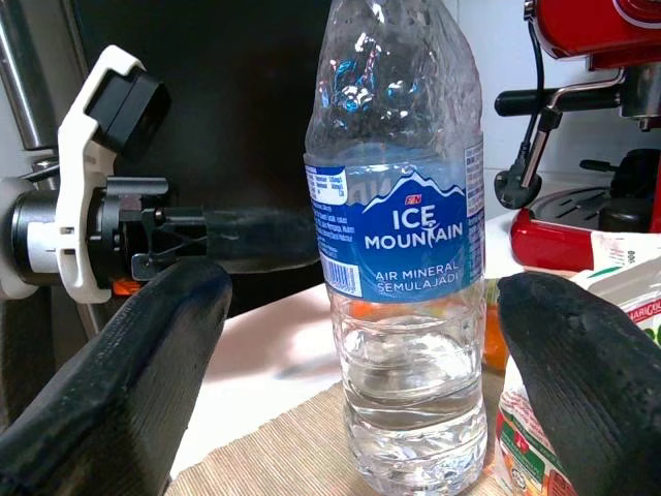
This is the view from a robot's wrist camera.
- Tell me which of point [380, 83] and point [408, 374] is more distant from the lens.
- My answer is point [408, 374].
- camera distance: point [587, 213] less than point [337, 28]? Yes or no?
- no
- Need depth of point [311, 432] from the camera.
- 8.7 inches or so.
- What's the depth of point [313, 409] in this frame?
- 9.3 inches from the camera.
- I'm checking: point [91, 299] further than 5.2 inches from the camera? Yes or no?
- yes
